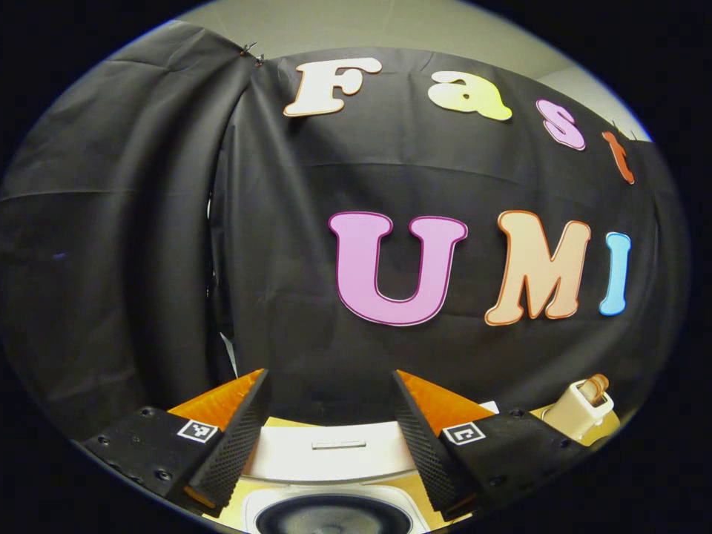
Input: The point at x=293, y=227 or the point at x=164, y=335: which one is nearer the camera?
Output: The point at x=164, y=335 is nearer the lens.
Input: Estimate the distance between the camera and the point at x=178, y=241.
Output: Depth: 384 millimeters.
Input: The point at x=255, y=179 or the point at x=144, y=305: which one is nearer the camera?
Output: Should be the point at x=144, y=305.
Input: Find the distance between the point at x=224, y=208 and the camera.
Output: The depth is 463 millimeters.
